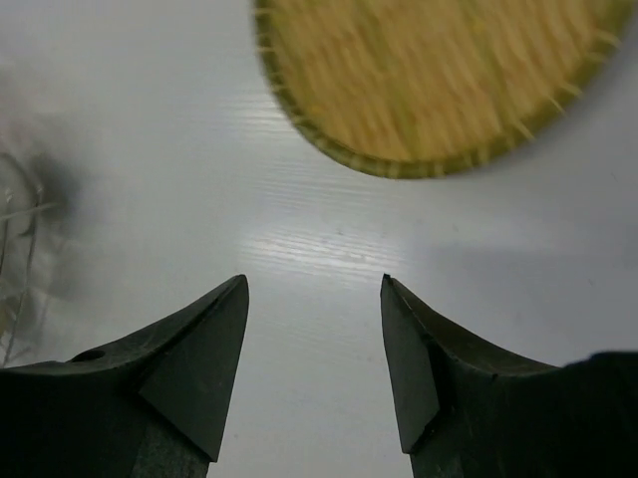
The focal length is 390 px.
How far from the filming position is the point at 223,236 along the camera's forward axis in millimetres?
294

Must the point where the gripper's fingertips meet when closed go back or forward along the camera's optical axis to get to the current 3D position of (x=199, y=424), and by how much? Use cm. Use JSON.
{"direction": "back", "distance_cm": 5.4}

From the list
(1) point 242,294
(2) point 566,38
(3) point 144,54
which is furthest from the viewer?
(3) point 144,54

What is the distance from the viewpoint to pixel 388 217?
0.233 m

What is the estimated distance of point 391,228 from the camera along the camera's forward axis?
0.767 ft

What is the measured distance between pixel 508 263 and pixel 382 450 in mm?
162

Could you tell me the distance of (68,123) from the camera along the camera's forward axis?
0.348 m

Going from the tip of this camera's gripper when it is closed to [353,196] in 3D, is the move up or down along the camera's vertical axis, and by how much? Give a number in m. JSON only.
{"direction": "up", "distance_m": 0.043}

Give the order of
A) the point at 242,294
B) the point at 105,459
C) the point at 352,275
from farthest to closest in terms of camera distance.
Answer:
the point at 352,275 > the point at 242,294 > the point at 105,459

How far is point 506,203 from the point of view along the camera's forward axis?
0.664 ft

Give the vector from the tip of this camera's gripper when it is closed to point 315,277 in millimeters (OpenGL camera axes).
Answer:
(-3, -9, -116)

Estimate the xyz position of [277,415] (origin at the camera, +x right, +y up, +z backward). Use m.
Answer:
(-0.040, -0.143, -0.312)

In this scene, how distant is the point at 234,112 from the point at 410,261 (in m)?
0.153

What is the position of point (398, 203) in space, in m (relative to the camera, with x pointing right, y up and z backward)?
(0.041, 0.019, -0.228)

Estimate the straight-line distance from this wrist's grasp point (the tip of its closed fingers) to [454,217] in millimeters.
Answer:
104

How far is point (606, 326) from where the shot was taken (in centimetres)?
19.4

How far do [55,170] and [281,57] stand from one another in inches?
11.13

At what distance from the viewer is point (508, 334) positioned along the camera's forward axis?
0.217 metres

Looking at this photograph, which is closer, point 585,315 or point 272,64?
point 585,315

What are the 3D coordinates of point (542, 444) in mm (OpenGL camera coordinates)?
(23, -23, -42)

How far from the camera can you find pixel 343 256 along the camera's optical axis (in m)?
0.253

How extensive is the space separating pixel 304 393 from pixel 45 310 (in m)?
0.339

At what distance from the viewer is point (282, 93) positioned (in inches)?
8.76

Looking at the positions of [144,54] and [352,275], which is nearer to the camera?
[352,275]

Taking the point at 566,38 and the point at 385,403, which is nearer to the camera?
the point at 566,38

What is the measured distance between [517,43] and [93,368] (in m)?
0.197
